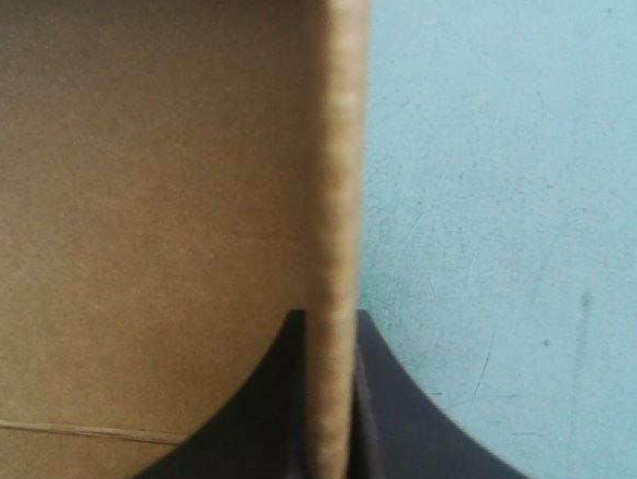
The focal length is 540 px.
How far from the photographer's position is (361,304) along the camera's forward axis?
0.35 metres

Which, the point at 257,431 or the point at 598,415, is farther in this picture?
the point at 598,415

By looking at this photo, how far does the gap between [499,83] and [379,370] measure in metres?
0.34

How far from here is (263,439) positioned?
7.3 centimetres

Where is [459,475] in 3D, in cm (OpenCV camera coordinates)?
(1.6, 2.7, 6.5)

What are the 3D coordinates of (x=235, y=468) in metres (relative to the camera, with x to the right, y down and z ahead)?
(-0.010, 0.027, 0.065)

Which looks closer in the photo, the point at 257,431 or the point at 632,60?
the point at 257,431

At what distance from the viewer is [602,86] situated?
37.3 centimetres

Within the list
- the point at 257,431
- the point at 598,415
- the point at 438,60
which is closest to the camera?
the point at 257,431

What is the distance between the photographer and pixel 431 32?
1.281 feet

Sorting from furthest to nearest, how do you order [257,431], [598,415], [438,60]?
[438,60]
[598,415]
[257,431]

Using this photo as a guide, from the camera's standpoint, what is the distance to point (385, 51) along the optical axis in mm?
389

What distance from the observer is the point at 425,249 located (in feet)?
1.16

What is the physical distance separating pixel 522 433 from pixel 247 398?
289mm

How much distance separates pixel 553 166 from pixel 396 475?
34.2 cm

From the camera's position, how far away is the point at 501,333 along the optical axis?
1.116 feet

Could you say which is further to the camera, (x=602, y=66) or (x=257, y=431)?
(x=602, y=66)

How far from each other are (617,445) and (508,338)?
83 mm

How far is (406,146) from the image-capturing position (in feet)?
1.22

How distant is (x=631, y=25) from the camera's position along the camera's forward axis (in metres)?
0.38

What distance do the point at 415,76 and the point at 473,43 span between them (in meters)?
0.05

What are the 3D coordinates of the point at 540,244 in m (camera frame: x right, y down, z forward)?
(0.144, 0.003, 0.351)

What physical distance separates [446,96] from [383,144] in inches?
2.29
